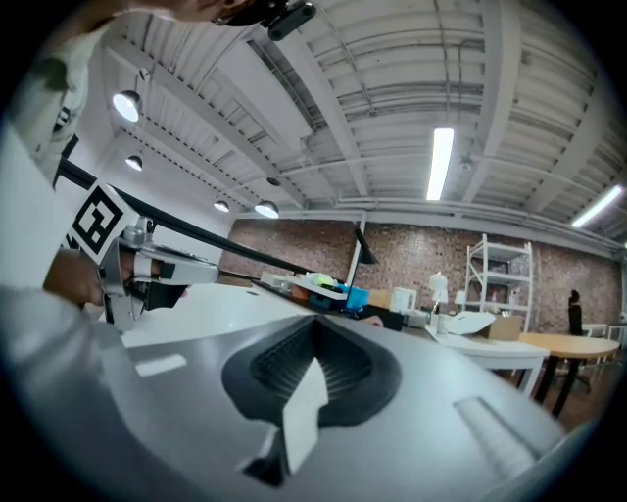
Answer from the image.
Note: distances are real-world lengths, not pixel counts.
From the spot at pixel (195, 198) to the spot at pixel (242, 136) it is 4.06 m.
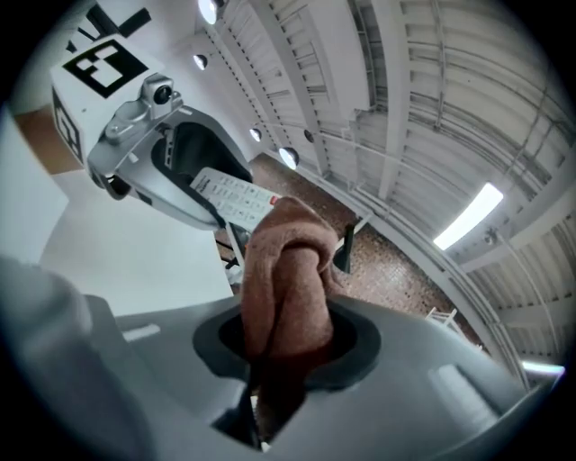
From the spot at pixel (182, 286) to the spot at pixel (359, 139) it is 2.76 m.
